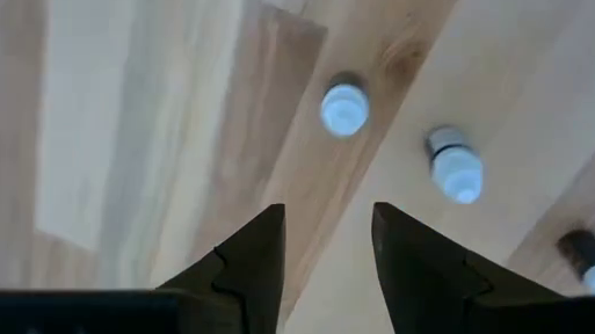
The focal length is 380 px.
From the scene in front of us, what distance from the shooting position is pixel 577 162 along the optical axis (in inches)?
6.77

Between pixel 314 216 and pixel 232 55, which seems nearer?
pixel 232 55

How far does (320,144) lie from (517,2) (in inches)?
4.04

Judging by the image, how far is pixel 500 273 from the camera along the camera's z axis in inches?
2.59

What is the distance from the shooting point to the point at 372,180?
0.192 m

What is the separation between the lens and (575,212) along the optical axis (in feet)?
0.599

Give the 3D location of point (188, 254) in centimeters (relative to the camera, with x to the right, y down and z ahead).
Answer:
(-6.8, 5.4, 23.5)

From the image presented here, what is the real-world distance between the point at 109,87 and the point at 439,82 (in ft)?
0.534

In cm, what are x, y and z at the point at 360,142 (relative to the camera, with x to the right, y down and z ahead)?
(3.1, -1.2, 18.4)

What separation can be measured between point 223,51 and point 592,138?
172 mm

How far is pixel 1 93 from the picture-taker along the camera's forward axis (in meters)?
0.205

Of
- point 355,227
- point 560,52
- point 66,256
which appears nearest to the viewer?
point 560,52

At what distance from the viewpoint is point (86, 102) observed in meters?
0.199

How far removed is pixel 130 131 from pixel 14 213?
115mm

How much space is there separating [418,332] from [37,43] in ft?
0.707

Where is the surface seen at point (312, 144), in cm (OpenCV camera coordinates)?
(0.8, -1.1, 18.9)

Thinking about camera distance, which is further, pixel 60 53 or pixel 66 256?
pixel 66 256

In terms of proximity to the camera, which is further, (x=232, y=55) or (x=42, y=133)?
(x=42, y=133)

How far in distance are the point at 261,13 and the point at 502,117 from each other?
0.388 feet

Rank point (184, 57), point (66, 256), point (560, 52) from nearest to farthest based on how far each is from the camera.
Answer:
point (560, 52), point (184, 57), point (66, 256)

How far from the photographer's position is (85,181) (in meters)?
0.223

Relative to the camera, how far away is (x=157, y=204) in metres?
0.222

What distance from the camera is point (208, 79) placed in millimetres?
183
